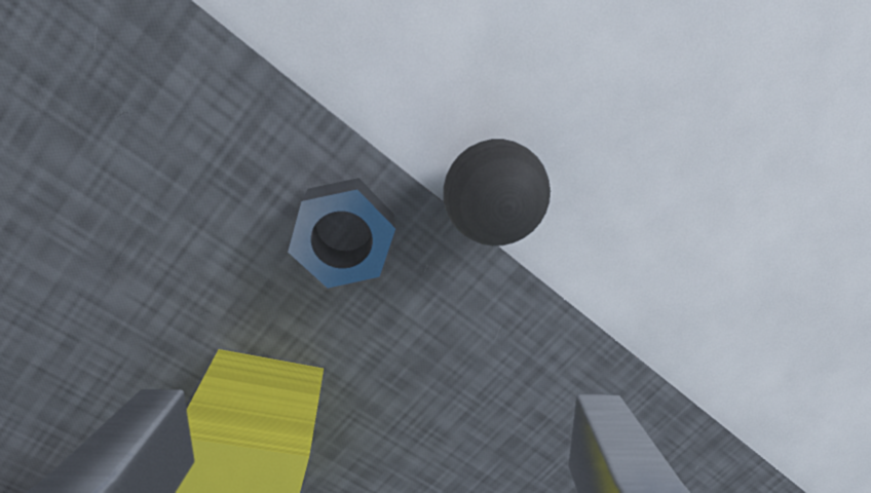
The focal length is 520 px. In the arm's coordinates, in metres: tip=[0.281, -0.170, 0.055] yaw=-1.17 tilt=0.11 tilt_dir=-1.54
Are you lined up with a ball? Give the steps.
Ball: at (496, 192)
Going straight down, the gripper lands at: (378, 241)
Offset right in the image: about 0.042 m
Offset up in the image: about 0.026 m
Image right, in the arm's axes = (cos(yaw), sin(yaw)) = (cos(-1.17), sin(-1.17)) = (0.390, -0.921)
Image up, in the arm's axes = (-sin(yaw), cos(yaw)) = (0.921, 0.390)
Move = offset right * image right + offset up * image up = 0.042 * (0.390, -0.921) + 0.026 * (0.921, 0.390) = (0.040, -0.029) m
Target = tip + move = (0.281, -0.170) + (0.040, -0.029) = (0.321, -0.199) m
Length of the move = sqrt(0.040^2 + (-0.029)^2) = 0.049 m
Lined up (within 0.02 m)? 0.049 >= 0.02, so no
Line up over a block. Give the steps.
Block: at (252, 425)
Going straight down, the gripper lands at: (378, 241)
Offset right in the image: about -0.052 m
Offset up in the image: about -0.066 m
Image right, in the arm's axes = (cos(yaw), sin(yaw)) = (cos(-1.17), sin(-1.17)) = (0.390, -0.921)
Image up, in the arm's axes = (-sin(yaw), cos(yaw)) = (0.921, 0.390)
Move = offset right * image right + offset up * image up = -0.052 * (0.390, -0.921) + (-0.066) * (0.921, 0.390) = (-0.081, 0.022) m
Target = tip + move = (0.281, -0.170) + (-0.081, 0.022) = (0.200, -0.148) m
Length of the move = sqrt((-0.081)^2 + 0.022^2) = 0.084 m
Lined up before the move (within 0.02 m)? 0.084 >= 0.02, so no
